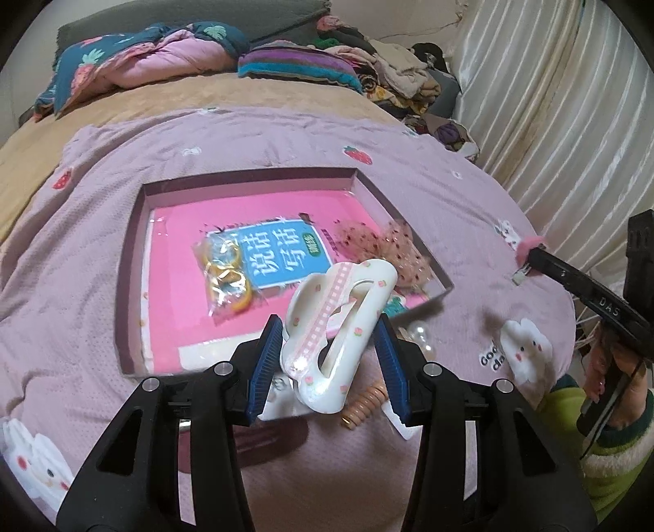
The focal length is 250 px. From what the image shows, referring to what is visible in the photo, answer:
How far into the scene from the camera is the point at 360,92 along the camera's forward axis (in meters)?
1.08

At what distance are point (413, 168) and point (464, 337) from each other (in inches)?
14.94

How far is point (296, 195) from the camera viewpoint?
336 mm

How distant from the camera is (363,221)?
1.102 ft

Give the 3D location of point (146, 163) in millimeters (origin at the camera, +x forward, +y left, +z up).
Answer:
(301, 285, 154)

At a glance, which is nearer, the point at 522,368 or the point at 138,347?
the point at 138,347

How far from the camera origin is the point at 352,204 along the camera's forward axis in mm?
356

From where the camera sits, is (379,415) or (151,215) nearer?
(379,415)

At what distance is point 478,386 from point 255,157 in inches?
15.99

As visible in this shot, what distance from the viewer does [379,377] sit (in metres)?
0.20

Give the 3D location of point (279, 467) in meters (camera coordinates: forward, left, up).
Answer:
(0.134, 0.033, -0.148)

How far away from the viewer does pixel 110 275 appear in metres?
0.18

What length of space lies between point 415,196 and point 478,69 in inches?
69.72

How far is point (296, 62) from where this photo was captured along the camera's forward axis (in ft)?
2.84

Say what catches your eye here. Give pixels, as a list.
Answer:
- lilac quilted bed (75, 286)

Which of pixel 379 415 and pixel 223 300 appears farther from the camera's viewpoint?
pixel 223 300

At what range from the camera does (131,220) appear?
0.648ft

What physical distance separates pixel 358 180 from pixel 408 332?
9.41 inches
